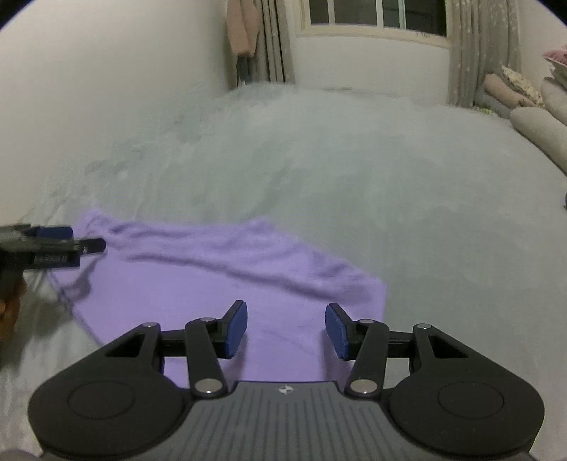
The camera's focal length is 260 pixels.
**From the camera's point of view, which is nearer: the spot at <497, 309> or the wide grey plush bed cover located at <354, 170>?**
the spot at <497, 309>

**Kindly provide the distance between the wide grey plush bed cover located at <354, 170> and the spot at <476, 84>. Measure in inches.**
86 in

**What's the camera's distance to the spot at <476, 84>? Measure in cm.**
144 cm

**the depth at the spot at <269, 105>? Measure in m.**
0.83 m

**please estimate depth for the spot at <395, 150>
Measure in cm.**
45 cm

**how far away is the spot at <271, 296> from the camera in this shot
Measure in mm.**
205 mm

